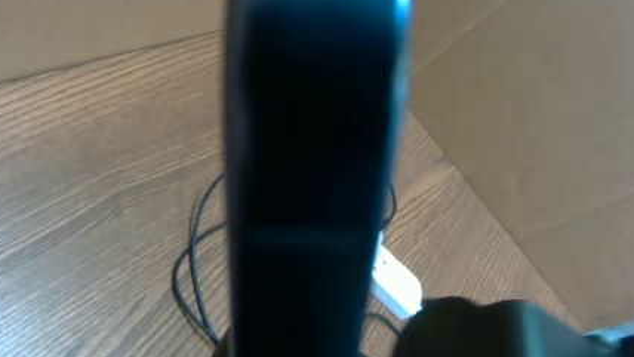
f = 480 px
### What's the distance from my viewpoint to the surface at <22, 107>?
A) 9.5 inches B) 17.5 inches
B

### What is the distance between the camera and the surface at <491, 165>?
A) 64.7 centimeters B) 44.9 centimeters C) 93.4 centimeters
C

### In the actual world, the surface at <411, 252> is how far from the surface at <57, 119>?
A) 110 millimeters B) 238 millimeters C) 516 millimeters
C

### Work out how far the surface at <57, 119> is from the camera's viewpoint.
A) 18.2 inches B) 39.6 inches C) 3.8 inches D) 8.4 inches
A

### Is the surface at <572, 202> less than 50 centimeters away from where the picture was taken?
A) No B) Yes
A

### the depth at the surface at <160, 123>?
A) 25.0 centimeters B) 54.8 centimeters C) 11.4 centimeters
B

